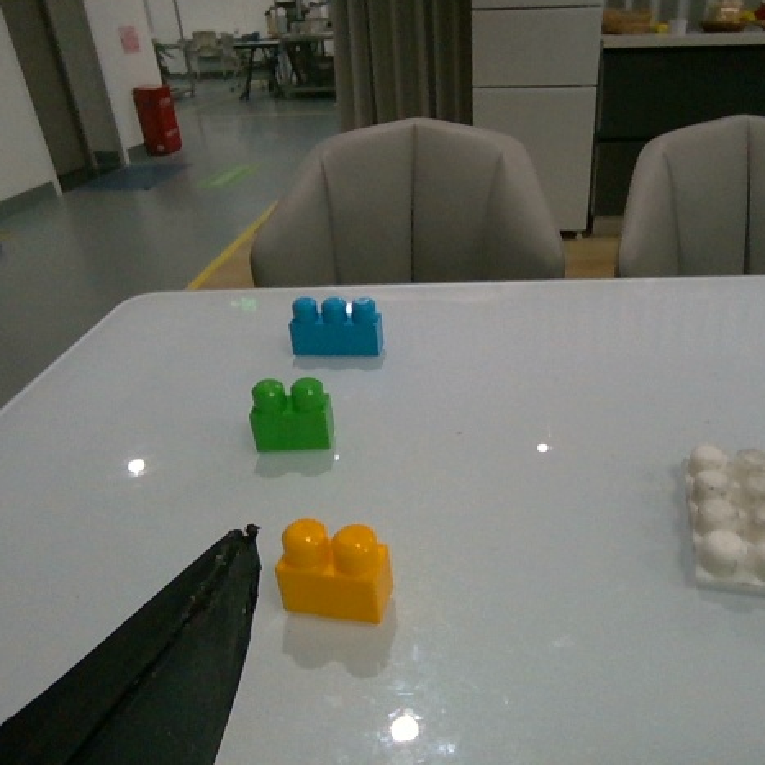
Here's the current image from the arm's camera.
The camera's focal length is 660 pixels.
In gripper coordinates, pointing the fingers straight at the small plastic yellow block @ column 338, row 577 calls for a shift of 7.2 centimetres left and 22.3 centimetres down.
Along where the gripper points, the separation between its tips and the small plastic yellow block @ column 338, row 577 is 19.8 centimetres.
